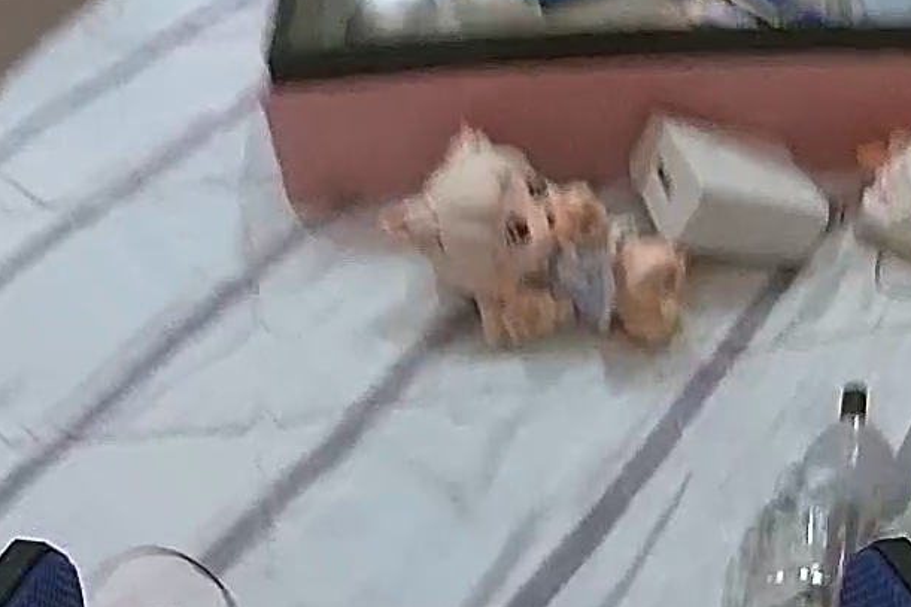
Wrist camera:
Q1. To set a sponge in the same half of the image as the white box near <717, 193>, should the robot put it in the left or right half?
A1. Right.

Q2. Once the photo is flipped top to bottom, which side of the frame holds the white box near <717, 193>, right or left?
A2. Right.

